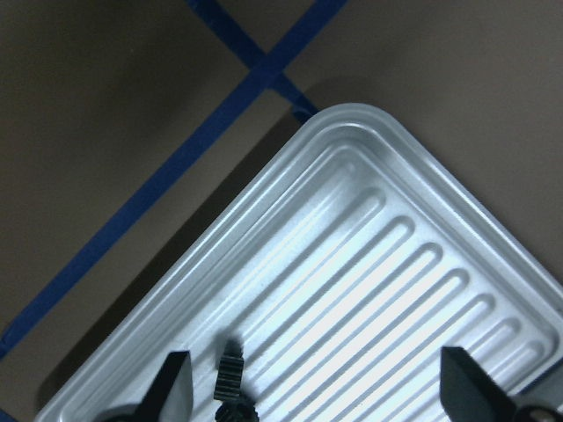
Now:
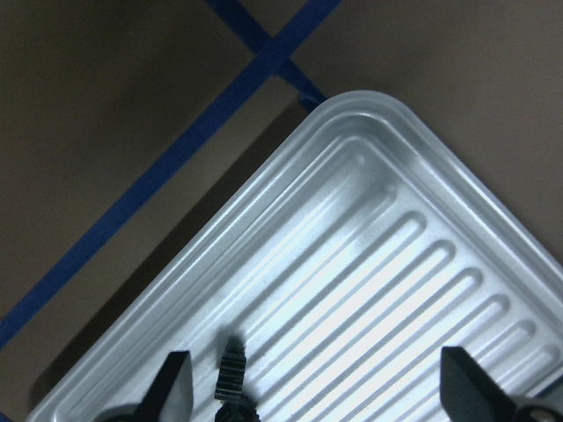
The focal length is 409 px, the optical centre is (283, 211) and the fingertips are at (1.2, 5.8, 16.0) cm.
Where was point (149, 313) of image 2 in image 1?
[150, 317]
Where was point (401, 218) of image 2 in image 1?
[391, 222]
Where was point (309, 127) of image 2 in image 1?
[302, 137]
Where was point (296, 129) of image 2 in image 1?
[290, 140]
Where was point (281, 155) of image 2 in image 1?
[276, 164]
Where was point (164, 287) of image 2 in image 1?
[165, 292]
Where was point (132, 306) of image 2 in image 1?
[133, 311]
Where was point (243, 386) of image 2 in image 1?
[242, 385]
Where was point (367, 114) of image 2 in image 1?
[357, 125]
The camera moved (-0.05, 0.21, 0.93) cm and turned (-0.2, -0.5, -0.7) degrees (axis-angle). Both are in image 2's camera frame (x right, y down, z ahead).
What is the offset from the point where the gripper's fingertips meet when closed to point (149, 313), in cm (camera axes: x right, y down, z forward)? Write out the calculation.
Same point in image 1: (150, 317)
Lens distortion: small
With the camera's turn undone = (150, 317) rotated by (0.2, 0.5, 0.7) degrees = (153, 314)
Disparity in x = 153 - 149 = 4 px, too small to triangulate
Depth ≈ 20.1 cm
Right of the camera = (x - centre x) · depth / focal length = (149 - 283) · 20.1 / 409 = -6.6 cm
Down from the camera = (y - centre y) · depth / focal length = (313 - 211) · 20.1 / 409 = 5.0 cm
From the fingertips = (right, down, depth) - fingertips = (-6.6, 5.0, 20.1) - (1.2, 5.8, 16.0) = (-7.8, -0.8, 4.1) cm
Between the fingers? no
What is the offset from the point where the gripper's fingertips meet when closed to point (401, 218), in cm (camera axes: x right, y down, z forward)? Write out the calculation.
Same point in image 1: (391, 222)
Lens distortion: small
With the camera's turn undone = (391, 222) rotated by (0.2, 0.5, 0.7) degrees = (395, 222)
Disparity in x = 395 - 401 = -6 px, too small to triangulate
Depth ≈ 18.6 cm
Right of the camera = (x - centre x) · depth / focal length = (401 - 283) · 18.6 / 409 = 5.4 cm
Down from the camera = (y - centre y) · depth / focal length = (218 - 211) · 18.6 / 409 = 0.3 cm
From the fingertips = (right, down, depth) - fingertips = (5.4, 0.3, 18.6) - (1.2, 5.8, 16.0) = (4.2, -5.5, 2.6) cm
Between the fingers? no
